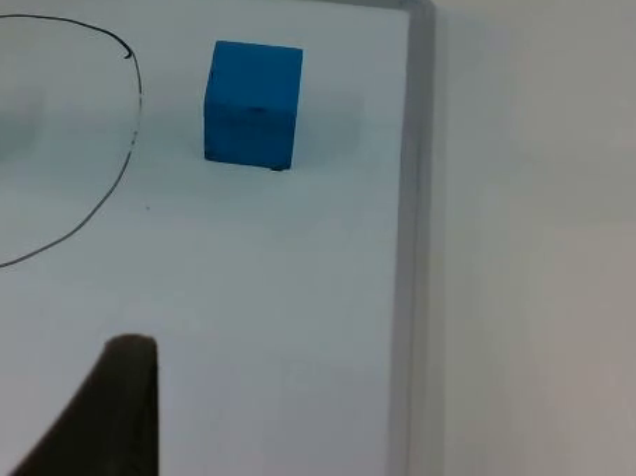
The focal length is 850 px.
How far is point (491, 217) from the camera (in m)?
0.450
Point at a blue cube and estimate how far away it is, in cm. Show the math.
Location: (250, 105)
Endpoints: (244, 165), (257, 45)
Size in the image = √((257 - 244)² + (165 - 45)²) = 121 px
Actual size ≈ 6.6 cm
Depth = focal length · actual size / size in the image = 850 · 6.6 / 121 = 46.4 cm
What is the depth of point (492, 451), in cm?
36.9
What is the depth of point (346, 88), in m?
0.514
